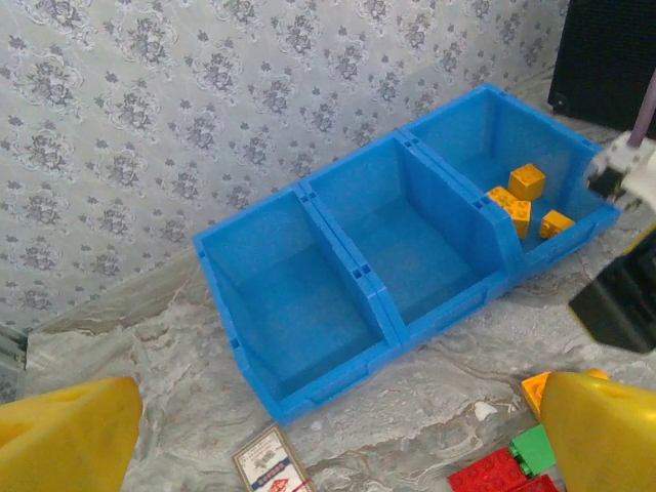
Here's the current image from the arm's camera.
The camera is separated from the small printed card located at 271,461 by forty-two centimetres.
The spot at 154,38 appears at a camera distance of forty-six centimetres.
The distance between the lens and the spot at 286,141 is sixty-two centimetres.
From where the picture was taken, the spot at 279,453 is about forty-two centimetres away.
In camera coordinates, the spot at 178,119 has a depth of fifty-three centimetres.
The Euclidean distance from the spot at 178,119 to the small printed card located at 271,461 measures forty-three centimetres.
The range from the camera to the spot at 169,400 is fifty centimetres.
